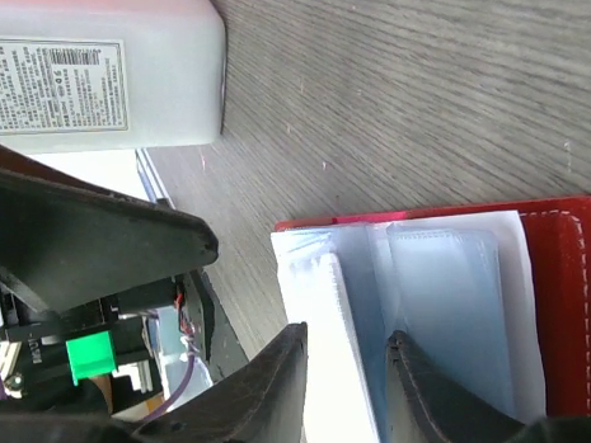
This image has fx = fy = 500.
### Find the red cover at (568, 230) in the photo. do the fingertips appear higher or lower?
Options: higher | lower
lower

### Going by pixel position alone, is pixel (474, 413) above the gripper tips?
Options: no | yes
no

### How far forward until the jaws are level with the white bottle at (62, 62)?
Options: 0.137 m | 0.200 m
0.137 m

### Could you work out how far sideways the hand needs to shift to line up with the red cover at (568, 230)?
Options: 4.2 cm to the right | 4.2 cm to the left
4.2 cm to the right

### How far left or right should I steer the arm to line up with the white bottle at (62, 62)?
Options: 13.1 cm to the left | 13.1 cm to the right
13.1 cm to the left

